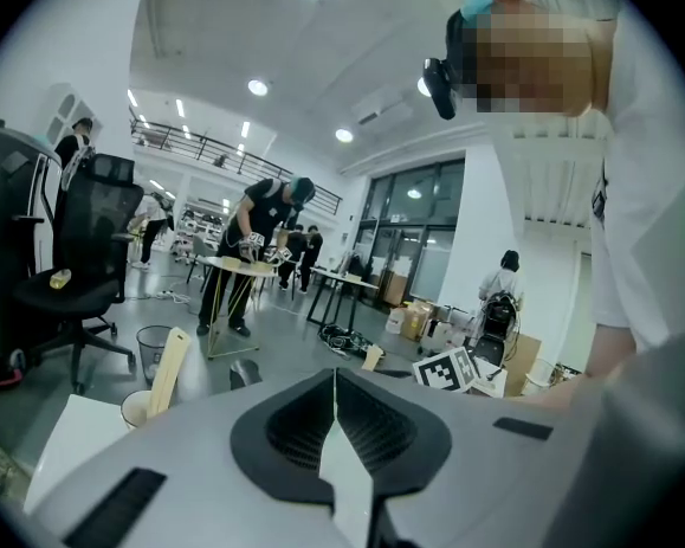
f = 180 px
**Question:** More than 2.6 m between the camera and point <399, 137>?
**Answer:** Yep

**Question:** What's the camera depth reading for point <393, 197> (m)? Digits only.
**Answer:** 5.49

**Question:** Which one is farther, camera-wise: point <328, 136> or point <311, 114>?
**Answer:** point <328, 136>

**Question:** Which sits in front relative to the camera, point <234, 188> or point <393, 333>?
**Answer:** point <393, 333>

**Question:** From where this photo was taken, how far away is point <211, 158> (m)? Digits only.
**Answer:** 4.04

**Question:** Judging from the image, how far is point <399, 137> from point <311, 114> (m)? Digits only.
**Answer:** 2.92

